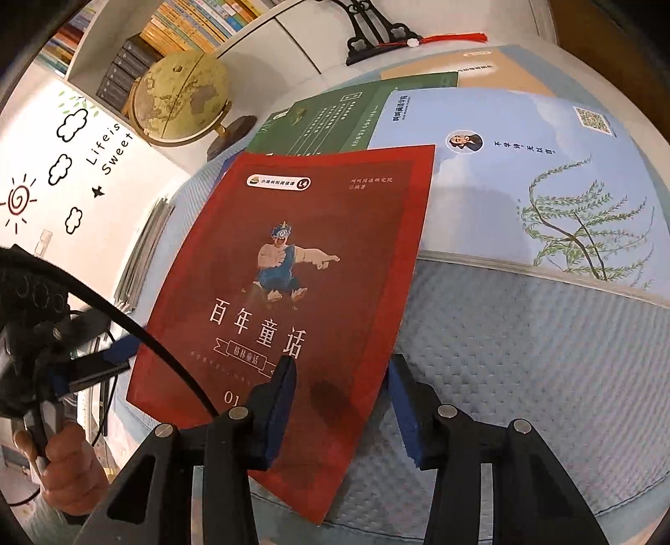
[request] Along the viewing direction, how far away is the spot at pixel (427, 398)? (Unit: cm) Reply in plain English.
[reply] Roughly 8.0cm.
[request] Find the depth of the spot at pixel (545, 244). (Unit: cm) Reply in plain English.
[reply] The camera is 9.0cm from the spot at pixel (545, 244).
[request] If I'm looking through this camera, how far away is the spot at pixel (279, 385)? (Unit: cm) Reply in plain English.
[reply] About 8.9cm from the camera.
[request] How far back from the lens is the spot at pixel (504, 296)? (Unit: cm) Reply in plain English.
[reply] It's about 10.0cm away.
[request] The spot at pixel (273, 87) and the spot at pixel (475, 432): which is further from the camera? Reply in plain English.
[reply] The spot at pixel (273, 87) sits farther back.
